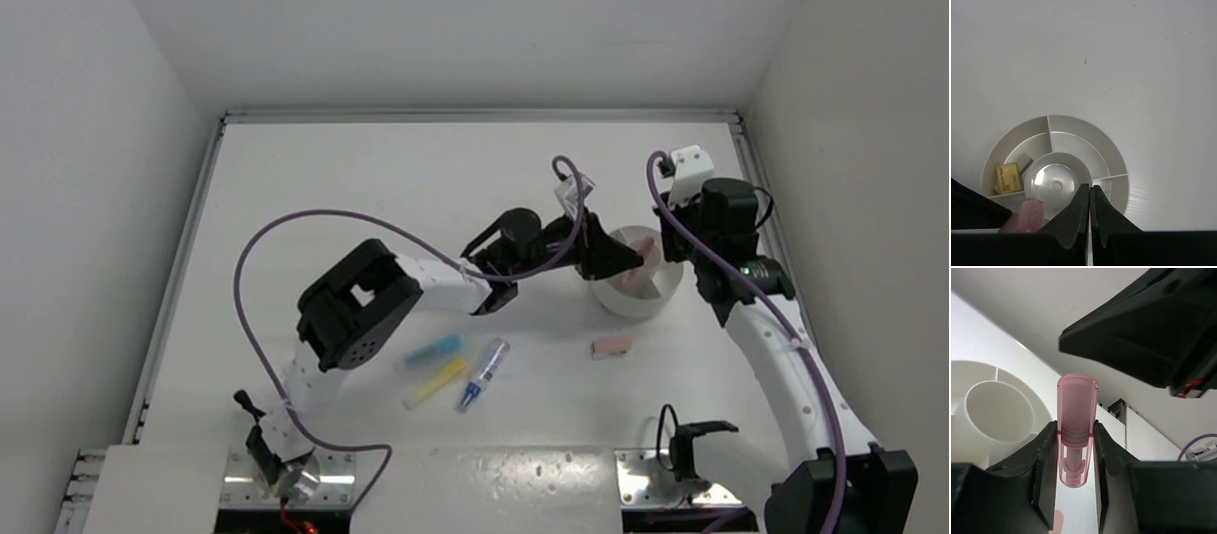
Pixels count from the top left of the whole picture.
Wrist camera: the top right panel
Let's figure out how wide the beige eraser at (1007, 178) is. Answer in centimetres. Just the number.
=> 2.1
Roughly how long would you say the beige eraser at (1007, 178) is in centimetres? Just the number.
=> 3.0
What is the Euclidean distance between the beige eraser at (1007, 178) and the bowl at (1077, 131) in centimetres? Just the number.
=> 8.9
